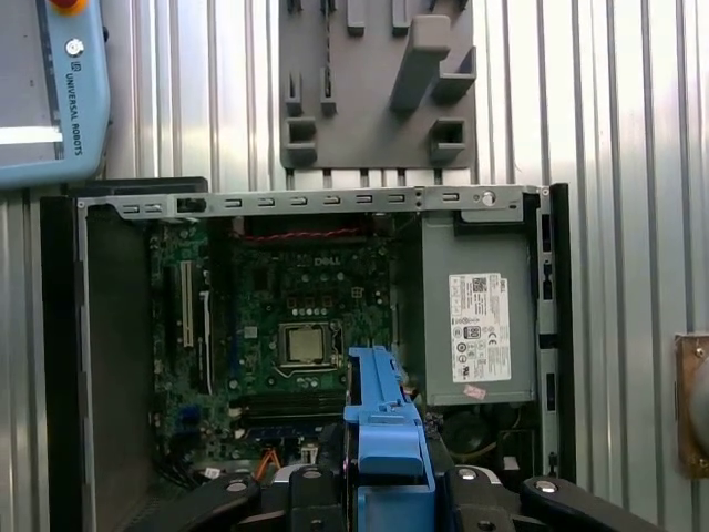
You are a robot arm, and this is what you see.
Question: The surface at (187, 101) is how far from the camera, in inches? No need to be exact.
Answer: 18 in from the camera.

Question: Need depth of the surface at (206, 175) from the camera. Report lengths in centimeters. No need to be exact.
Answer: It's 46 cm away.

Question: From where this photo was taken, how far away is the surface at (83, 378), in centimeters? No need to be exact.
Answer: 29 cm, roughly.

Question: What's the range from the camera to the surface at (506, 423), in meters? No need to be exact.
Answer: Its depth is about 0.41 m.

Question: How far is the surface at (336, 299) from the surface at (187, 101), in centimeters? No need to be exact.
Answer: Close to 26 cm.

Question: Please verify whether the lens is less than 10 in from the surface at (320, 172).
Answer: no

